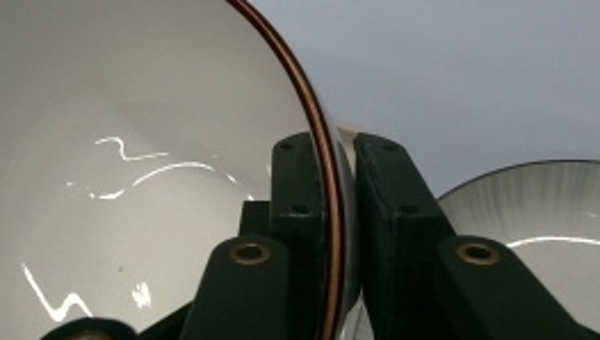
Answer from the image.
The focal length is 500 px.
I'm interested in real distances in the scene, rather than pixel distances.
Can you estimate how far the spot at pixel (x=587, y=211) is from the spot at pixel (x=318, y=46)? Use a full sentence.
Measured in 3D, the distance from the spot at pixel (x=318, y=46) to the spot at pixel (x=587, y=211) is 6.8 inches.
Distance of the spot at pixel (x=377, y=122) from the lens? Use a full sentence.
Relative to the camera, the spot at pixel (x=377, y=122) sits at a depth of 10.6 inches.
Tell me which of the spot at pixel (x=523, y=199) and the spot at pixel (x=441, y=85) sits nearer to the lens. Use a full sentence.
Of the spot at pixel (x=523, y=199) and the spot at pixel (x=441, y=85), nearest the camera position is the spot at pixel (x=523, y=199).
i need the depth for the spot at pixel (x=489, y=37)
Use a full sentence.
The z-distance from the camera to the spot at pixel (x=489, y=37) is 11.2 inches.
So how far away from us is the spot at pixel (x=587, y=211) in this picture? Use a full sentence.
The z-distance from the camera to the spot at pixel (x=587, y=211) is 8.2 inches.
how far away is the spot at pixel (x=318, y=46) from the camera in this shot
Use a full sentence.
In this image, the depth of the spot at pixel (x=318, y=46) is roughly 12.0 inches.
